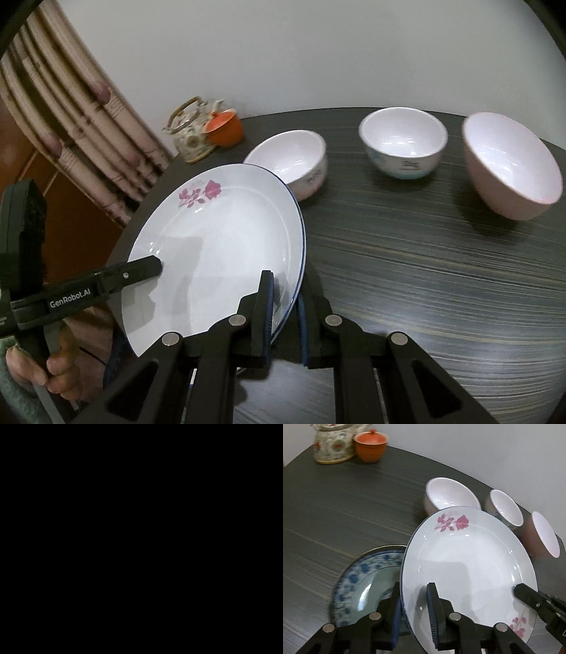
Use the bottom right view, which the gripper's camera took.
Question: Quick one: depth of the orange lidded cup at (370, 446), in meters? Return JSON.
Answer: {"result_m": 0.292}

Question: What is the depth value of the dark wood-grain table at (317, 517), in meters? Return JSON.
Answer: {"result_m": 0.232}

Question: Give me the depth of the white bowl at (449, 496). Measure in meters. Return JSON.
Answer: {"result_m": 0.322}

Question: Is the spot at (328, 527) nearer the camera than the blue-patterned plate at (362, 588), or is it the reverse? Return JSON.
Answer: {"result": "blue-patterned plate at (362, 588)"}

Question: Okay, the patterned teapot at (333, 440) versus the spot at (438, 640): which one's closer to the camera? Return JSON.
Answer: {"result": "spot at (438, 640)"}

